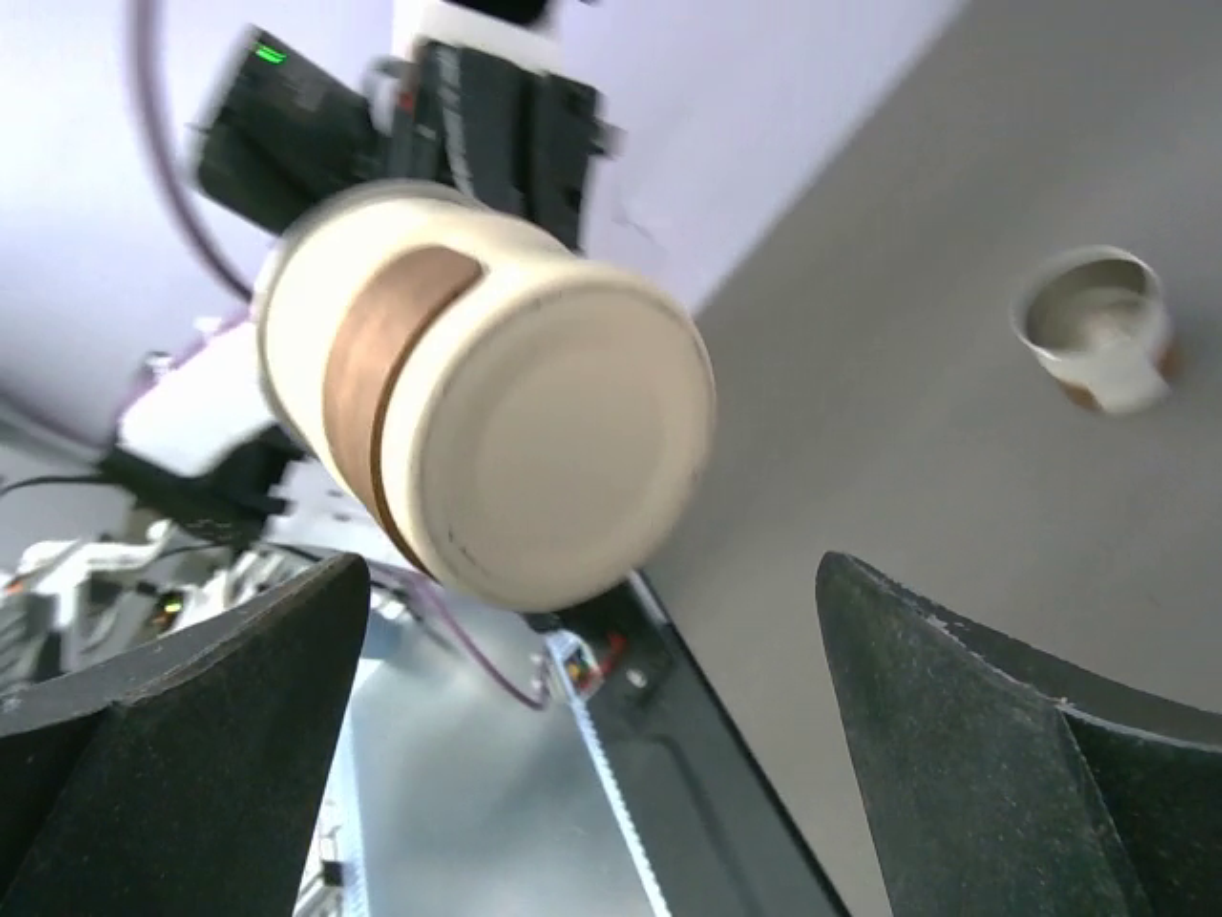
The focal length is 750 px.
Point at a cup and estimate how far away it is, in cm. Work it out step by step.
Location: (1093, 319)
Edge pixels: (1053, 262), (1161, 398)
Apparent span = √((1161 − 1053)² + (398 − 262)²) = 174 px
Real span ≈ 11.4 cm
Distance = focal length × real span ÷ apparent span = 750 × 11.4 ÷ 174 = 49.1 cm
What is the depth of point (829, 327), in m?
0.720
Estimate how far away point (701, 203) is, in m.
0.883
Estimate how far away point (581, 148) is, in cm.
24.3
